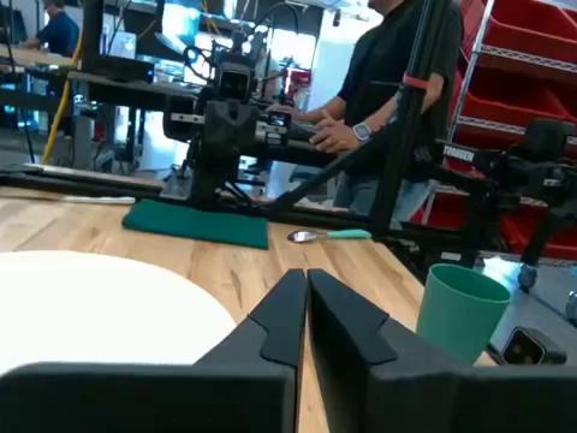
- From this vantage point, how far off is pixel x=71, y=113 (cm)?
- 108.0 centimeters
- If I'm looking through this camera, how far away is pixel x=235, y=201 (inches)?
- 31.5 inches
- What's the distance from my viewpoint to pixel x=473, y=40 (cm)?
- 205.8 centimeters
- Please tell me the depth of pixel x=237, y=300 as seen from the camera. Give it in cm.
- 47.2 centimeters
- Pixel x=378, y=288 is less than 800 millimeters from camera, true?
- yep
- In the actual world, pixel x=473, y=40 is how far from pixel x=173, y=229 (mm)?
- 2052 millimeters
